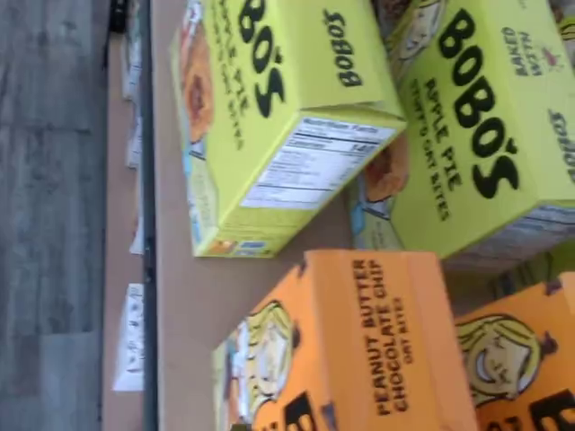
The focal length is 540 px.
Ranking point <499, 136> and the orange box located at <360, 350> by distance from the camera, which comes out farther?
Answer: Point <499, 136>.
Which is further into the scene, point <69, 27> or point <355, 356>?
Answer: Point <69, 27>.
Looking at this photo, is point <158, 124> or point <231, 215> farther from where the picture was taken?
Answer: Point <158, 124>.
